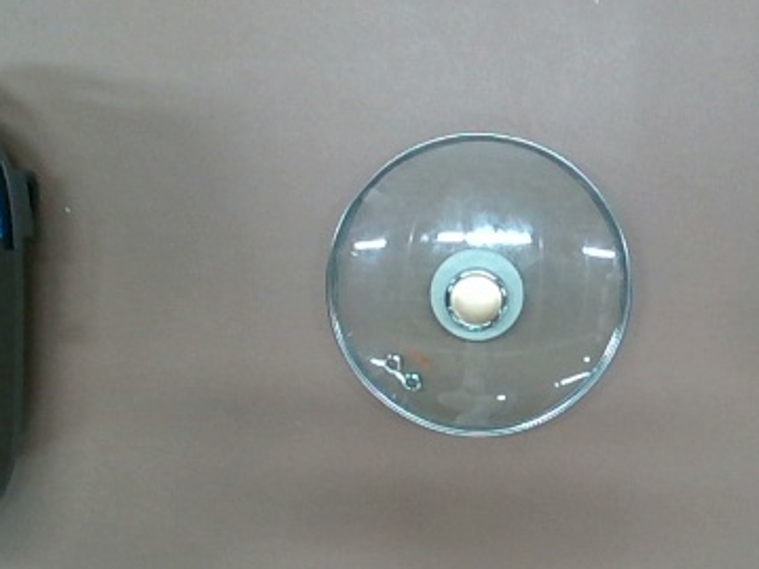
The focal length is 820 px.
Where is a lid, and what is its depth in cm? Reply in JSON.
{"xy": [478, 280], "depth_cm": 61.2}
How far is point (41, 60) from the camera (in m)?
0.626
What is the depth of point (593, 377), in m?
0.658
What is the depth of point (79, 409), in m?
0.670
